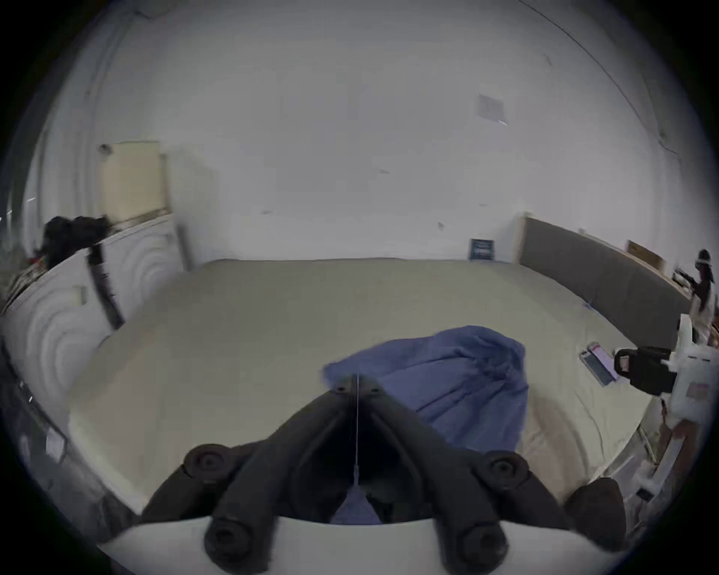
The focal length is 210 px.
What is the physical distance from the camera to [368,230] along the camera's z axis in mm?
1127

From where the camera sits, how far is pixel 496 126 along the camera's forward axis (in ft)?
2.809

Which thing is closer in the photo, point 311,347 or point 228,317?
point 311,347

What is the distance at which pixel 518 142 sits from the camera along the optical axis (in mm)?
889

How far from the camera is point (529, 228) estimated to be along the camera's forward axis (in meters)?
1.011

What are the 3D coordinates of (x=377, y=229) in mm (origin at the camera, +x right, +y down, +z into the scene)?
(94, -321, 1127)

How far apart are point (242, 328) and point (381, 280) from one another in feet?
1.812

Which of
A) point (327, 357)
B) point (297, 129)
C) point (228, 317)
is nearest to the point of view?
point (327, 357)

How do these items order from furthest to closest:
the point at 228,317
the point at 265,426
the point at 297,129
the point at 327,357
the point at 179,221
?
the point at 179,221
the point at 297,129
the point at 228,317
the point at 327,357
the point at 265,426

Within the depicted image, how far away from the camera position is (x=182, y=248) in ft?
3.598

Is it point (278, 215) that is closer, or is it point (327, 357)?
point (327, 357)

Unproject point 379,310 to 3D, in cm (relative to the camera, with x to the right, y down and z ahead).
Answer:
(6.1, 6.8, 64.3)

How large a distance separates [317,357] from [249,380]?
0.162m

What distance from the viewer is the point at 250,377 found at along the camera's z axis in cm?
38.8

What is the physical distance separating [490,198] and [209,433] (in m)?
1.553

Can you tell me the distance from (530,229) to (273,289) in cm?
145.1

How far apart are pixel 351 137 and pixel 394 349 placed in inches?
40.04

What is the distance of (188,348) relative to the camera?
1.443ft

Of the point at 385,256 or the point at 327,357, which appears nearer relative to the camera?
the point at 327,357

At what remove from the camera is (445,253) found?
120.1cm

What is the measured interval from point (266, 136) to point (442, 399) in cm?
130.2

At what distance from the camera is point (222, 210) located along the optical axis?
1.023 meters

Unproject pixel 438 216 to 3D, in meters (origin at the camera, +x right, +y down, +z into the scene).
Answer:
(0.442, -0.407, 1.107)
